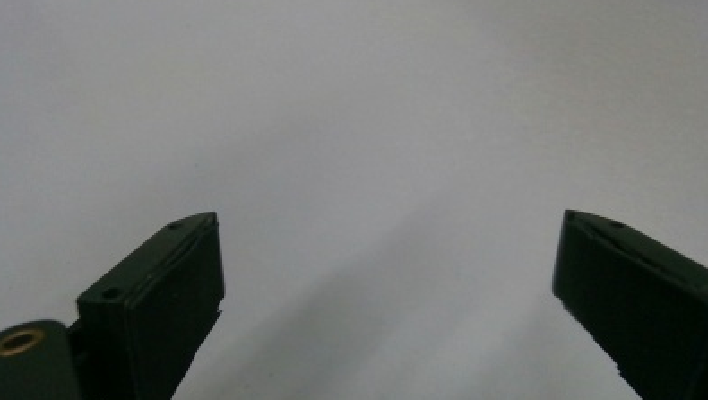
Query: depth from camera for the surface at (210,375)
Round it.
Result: 13 centimeters
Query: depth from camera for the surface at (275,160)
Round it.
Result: 17 centimeters
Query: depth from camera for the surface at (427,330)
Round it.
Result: 14 centimeters
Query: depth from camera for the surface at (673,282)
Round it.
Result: 7 centimeters
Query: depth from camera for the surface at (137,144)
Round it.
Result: 17 centimeters
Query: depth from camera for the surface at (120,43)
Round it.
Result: 21 centimeters
